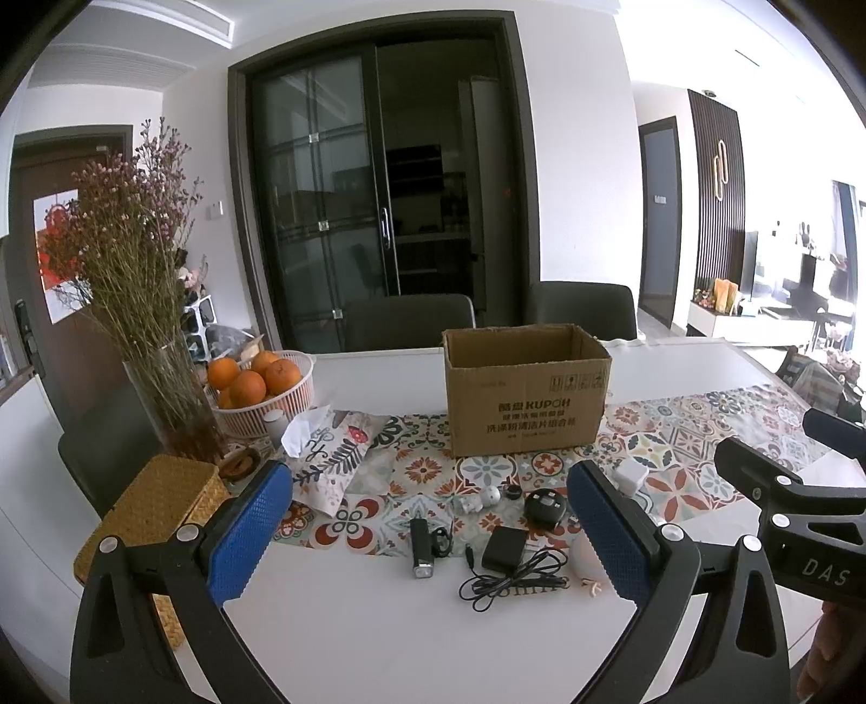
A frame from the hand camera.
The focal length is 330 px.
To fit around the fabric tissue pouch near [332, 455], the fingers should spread 8.1 cm.
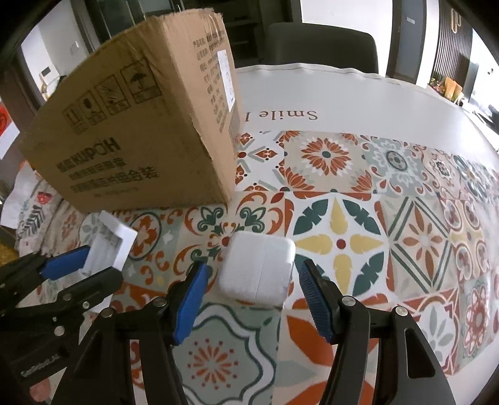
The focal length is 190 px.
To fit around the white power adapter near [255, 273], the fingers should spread 4.0 cm.
